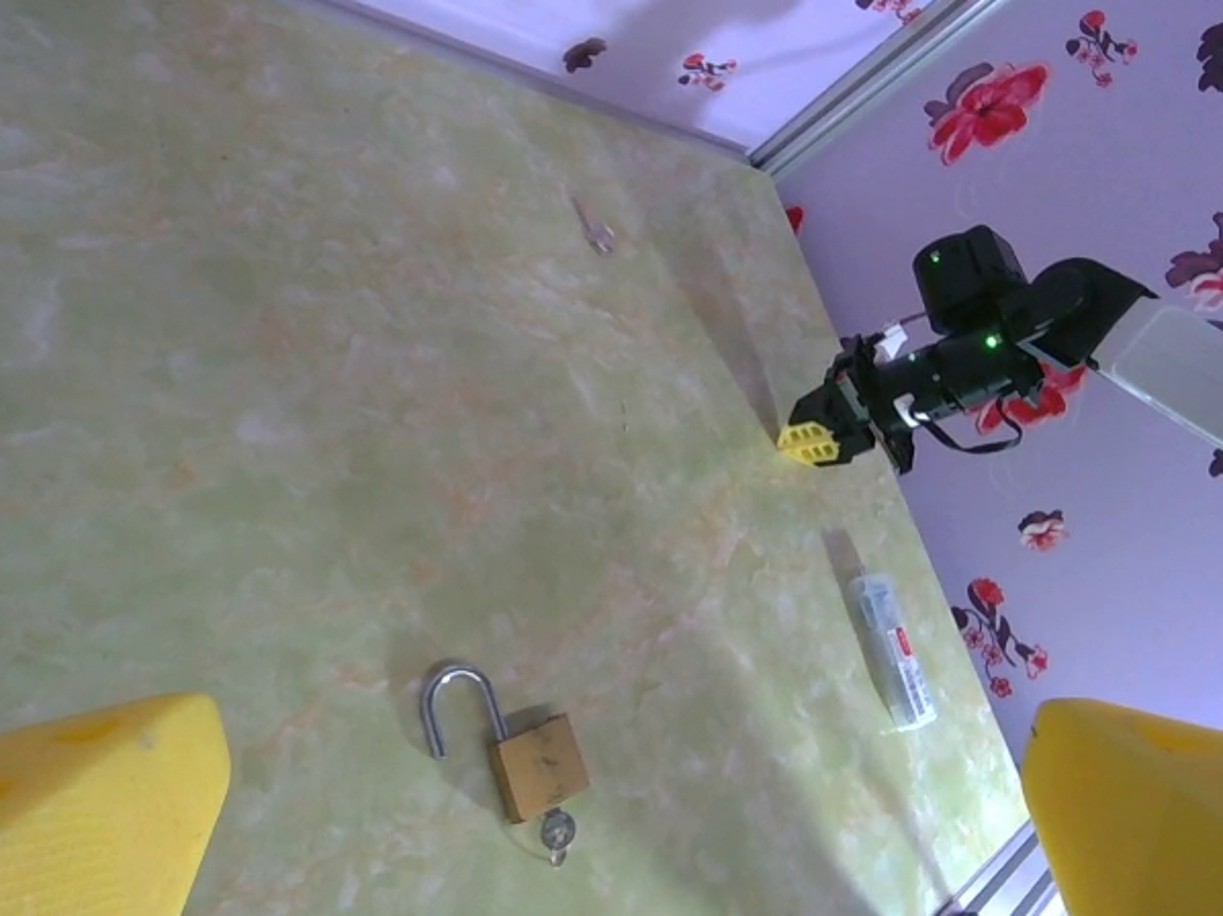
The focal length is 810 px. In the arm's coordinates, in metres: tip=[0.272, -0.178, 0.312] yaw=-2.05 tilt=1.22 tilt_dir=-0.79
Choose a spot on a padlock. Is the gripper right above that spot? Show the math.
Padlock: at (538, 763)
Spot straight below the gripper: (92, 871)
Offset right in the picture ≈ 0.178 m
Offset up in the picture ≈ 0.061 m
Picture right, in the arm's axes = (cos(yaw), sin(yaw)) = (cos(-2.05), sin(-2.05)) = (-0.461, -0.887)
Picture up, in the arm's axes = (-sin(yaw), cos(yaw)) = (0.887, -0.461)
Move = offset right × picture right + offset up × picture up = 0.178 × (-0.461, -0.887) + 0.061 × (0.887, -0.461) = (-0.028, -0.186) m
New position = tip + move = (0.272, -0.178) + (-0.028, -0.186) = (0.244, -0.364) m
Length of the move = √((-0.028)² + (-0.186)²) = 0.188 m
Lined up (within 0.02 m)? 0.188 ≥ 0.02, so no
